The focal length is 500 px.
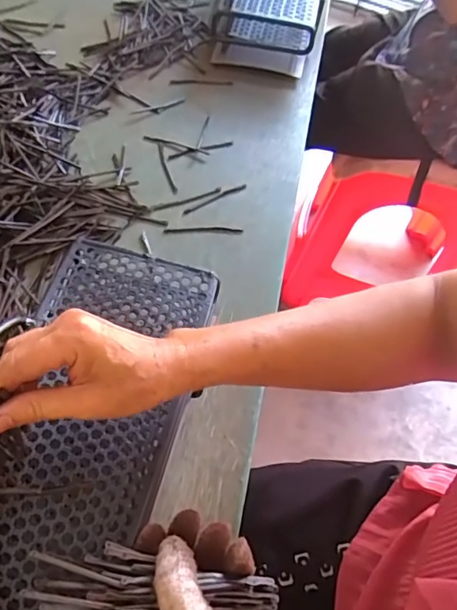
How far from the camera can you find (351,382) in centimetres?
38.6

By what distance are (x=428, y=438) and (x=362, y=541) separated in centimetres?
83.8

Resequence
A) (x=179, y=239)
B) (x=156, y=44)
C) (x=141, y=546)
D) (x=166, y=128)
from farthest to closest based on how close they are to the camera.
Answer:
(x=156, y=44)
(x=166, y=128)
(x=179, y=239)
(x=141, y=546)

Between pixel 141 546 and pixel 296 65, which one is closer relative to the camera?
pixel 141 546

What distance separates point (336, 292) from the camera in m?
1.262

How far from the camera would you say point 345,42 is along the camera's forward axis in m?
1.098

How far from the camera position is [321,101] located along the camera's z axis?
0.934 meters

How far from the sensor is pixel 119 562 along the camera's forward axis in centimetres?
30.9

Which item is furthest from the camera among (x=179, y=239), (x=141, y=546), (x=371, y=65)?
(x=371, y=65)

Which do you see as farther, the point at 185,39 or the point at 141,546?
the point at 185,39

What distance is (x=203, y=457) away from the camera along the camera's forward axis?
1.484ft

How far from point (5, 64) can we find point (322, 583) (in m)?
0.744

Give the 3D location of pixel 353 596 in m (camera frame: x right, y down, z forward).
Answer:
(0.098, 0.235, 0.392)

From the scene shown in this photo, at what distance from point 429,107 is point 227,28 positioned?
0.362 metres

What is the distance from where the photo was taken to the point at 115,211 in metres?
0.609

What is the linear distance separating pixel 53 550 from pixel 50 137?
53.6 centimetres

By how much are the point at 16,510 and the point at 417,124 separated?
0.870 metres

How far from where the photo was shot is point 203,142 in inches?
27.69

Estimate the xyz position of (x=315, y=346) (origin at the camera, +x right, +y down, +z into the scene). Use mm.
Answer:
(60, 31, 356)

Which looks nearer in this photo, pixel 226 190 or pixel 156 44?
pixel 226 190

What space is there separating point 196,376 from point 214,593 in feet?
0.444

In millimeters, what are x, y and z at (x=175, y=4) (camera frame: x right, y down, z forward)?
(-99, -528, 909)

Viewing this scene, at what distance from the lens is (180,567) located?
0.287 m
